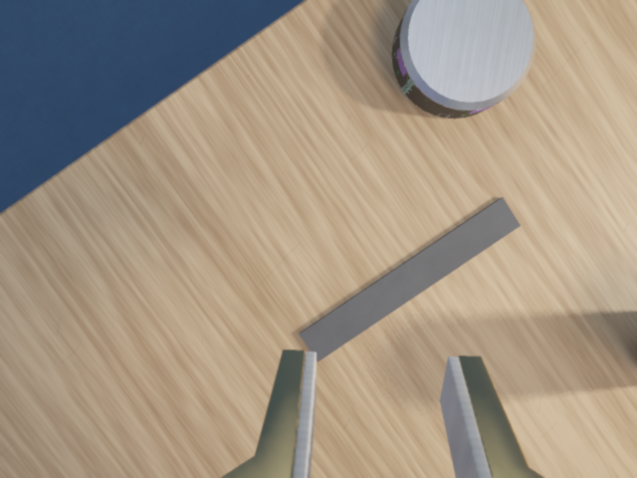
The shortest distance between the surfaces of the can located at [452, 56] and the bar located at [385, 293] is 6 centimetres.
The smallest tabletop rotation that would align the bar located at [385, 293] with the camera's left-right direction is 34 degrees.
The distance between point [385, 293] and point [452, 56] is 16 centimetres.
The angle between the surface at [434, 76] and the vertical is 90 degrees.
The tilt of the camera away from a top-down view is 4 degrees.
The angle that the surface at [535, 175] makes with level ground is 0 degrees.
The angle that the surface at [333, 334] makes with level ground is 0 degrees.
